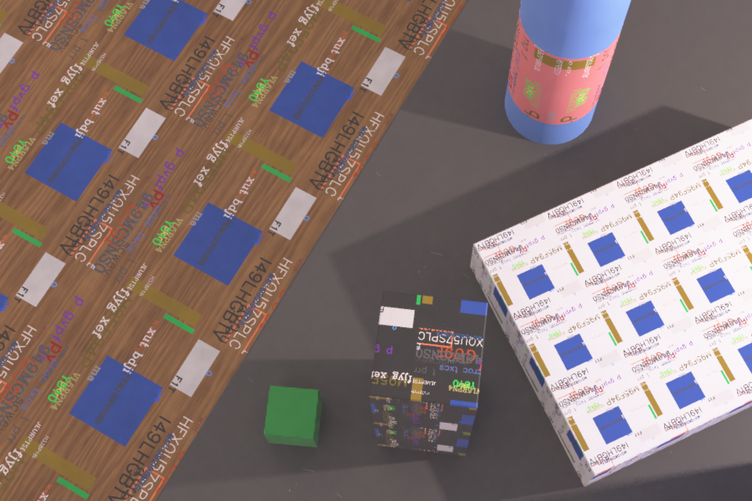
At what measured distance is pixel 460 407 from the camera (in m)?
0.738

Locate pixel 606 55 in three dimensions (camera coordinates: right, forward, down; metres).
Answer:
(0.169, 0.867, -0.143)

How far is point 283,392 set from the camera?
0.891 m

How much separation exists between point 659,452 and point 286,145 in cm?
94.1

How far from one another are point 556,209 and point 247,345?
2.621 ft

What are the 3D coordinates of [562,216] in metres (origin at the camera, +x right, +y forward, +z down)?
(0.144, 0.910, -0.026)

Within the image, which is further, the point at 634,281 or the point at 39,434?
the point at 39,434

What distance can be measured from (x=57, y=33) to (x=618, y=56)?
1.056 metres

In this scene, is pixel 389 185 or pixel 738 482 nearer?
pixel 738 482

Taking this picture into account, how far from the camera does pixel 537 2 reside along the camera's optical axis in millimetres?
816

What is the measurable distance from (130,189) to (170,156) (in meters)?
0.074

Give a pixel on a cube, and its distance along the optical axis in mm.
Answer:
(293, 416), 885 mm

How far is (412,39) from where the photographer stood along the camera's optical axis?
1.775m

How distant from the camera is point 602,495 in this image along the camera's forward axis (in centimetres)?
89.6

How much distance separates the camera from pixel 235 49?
1.778m

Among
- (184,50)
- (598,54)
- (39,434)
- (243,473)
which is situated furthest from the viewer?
(184,50)

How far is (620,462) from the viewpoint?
0.848m

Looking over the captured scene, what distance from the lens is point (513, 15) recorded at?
3.389 ft
